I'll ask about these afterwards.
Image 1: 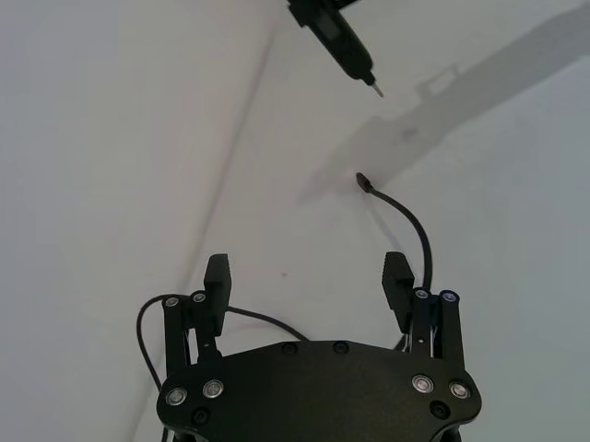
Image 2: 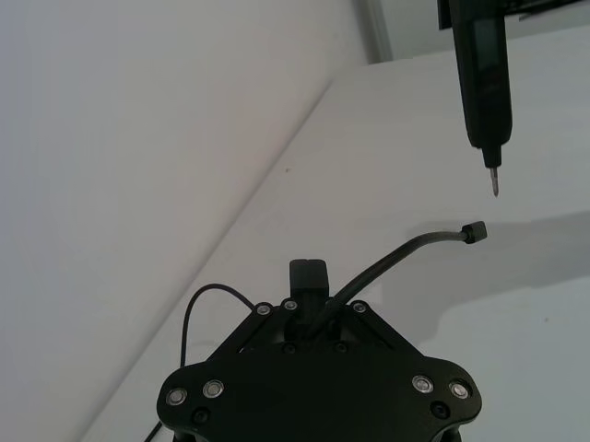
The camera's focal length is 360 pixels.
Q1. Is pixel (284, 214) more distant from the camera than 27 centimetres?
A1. Yes

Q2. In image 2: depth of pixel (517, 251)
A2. The distance from the camera to pixel (517, 251) is 35.9 centimetres.

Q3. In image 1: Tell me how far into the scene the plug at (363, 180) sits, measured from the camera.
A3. The plug at (363, 180) has a depth from the camera of 36.4 centimetres.

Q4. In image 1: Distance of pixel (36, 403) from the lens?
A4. The camera depth at pixel (36, 403) is 33.7 centimetres.

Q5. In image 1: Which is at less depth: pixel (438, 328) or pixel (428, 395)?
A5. Measured from the camera, the closer of pixel (438, 328) and pixel (428, 395) is pixel (428, 395).

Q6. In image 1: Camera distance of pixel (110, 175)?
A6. By my estimate, pixel (110, 175) is 44.3 centimetres from the camera.

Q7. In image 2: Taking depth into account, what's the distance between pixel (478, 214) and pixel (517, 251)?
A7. Straight-line distance, pixel (478, 214) to pixel (517, 251): 6.5 centimetres.

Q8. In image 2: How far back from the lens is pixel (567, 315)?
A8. The camera sees pixel (567, 315) at a depth of 29.8 centimetres.

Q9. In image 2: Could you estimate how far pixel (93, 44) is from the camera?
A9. The estimated depth of pixel (93, 44) from the camera is 36.6 centimetres.

